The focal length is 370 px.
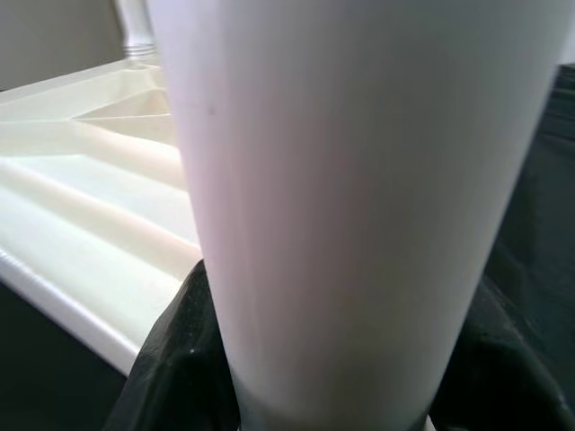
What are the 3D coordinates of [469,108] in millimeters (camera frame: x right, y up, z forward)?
(23, 13, 46)

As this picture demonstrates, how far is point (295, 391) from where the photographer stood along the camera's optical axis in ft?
0.185

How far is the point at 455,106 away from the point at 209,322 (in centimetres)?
4.9

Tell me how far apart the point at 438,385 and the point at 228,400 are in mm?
35

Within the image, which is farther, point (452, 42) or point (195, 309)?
point (195, 309)

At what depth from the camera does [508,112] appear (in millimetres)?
48

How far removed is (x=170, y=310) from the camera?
6.4 cm

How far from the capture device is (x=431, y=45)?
4.1 cm

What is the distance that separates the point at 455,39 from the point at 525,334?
0.046 metres

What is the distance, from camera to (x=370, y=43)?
0.135ft

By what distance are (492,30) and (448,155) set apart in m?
0.015

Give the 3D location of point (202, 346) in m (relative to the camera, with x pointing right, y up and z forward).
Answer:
(-0.014, -0.022, 0.057)

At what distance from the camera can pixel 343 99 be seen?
4.4 centimetres

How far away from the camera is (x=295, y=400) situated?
57mm

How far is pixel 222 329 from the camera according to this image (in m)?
0.060

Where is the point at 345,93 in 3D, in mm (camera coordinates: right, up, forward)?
(7, 14, 44)

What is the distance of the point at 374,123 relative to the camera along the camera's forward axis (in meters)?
0.046

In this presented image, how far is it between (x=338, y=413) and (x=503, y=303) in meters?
0.033
